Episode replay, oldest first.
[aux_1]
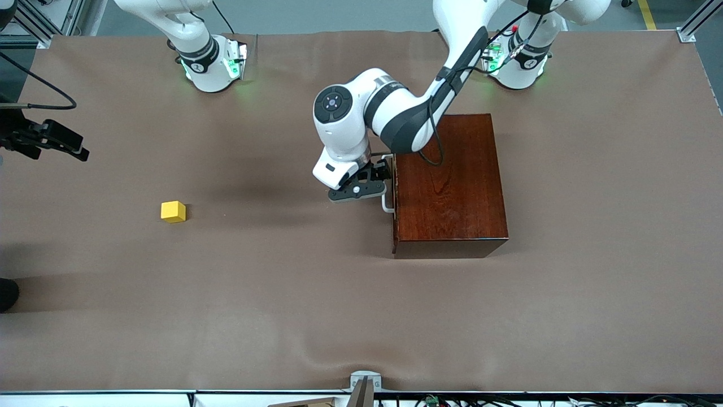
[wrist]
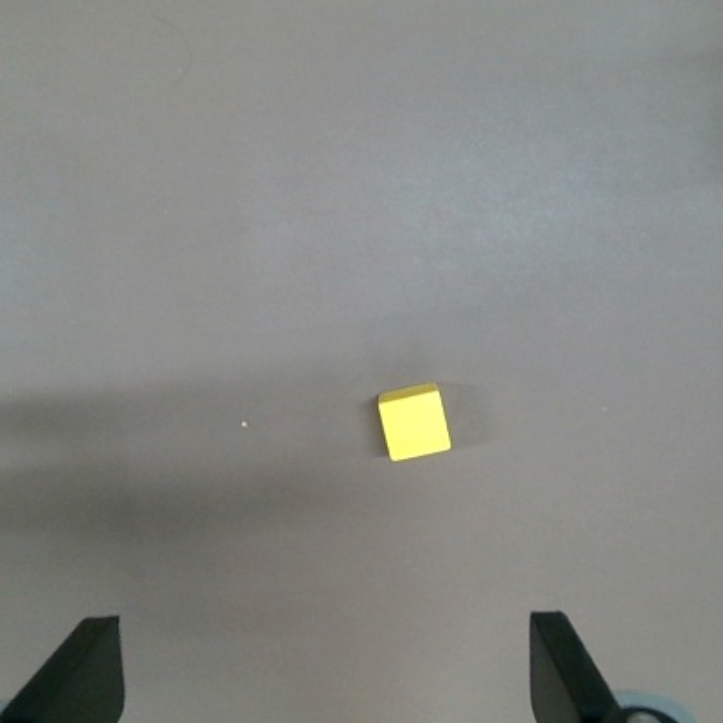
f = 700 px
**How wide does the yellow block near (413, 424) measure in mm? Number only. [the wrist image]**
53

